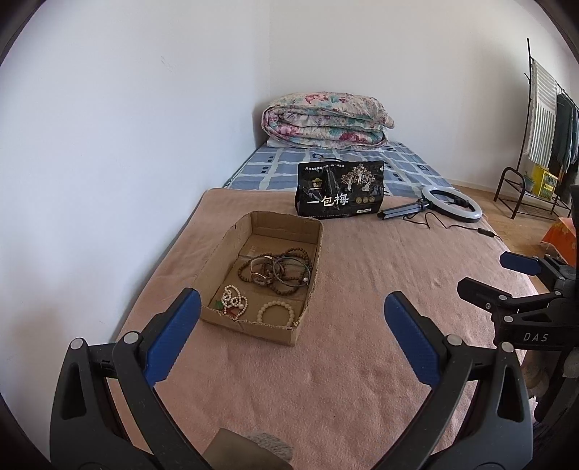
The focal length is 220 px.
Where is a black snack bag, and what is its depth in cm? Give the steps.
Pixel: (340, 190)
Endpoints: (339, 159), (339, 217)
Apparent span = 217 - 159 = 58 px
Actual span ≈ 15.1 cm
Depth = focal length * actual span / apparent span = 220 * 15.1 / 58 = 57.3 cm
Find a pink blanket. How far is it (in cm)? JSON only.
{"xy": [362, 275], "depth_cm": 41.5}
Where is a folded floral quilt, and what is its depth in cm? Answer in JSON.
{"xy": [326, 121], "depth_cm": 112.6}
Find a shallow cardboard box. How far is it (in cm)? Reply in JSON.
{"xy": [253, 327], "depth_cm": 27.5}
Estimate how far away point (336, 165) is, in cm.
52.3
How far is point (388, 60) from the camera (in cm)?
121.4
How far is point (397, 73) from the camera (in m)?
1.26
